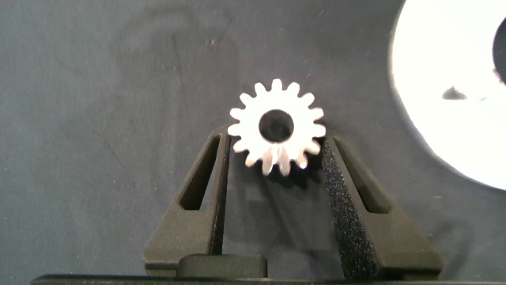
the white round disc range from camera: 126mm
